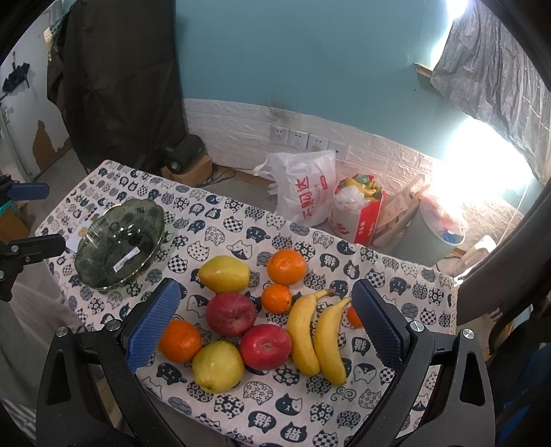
Say which is more distant from the camera: the spot at pixel (172,207) or the spot at pixel (245,173). Reply in plain English.
The spot at pixel (245,173) is further away.

Say which is more distant from the camera: the spot at pixel (121,226) or the spot at pixel (126,126). Reply in plain English.
The spot at pixel (126,126) is further away.

Say which is more distant from the camera: the spot at pixel (333,374) or the spot at pixel (438,245). Reply in plain English.
The spot at pixel (438,245) is further away.

How far off is the spot at pixel (338,220) from whoever took this picture? A rough figure will do. Reply in plain English.
Depth: 74 centimeters.

Estimate, in the real 3D scene, the distance from the spot at pixel (245,173) to the spot at pixel (338,220). A rough figure will do. Reply in plain English.
Around 58 centimeters.

How far is the spot at pixel (121,226) away from the spot at pixel (126,126)? A rough figure will do. Reply in plain English.
Somewhere around 54 centimeters.

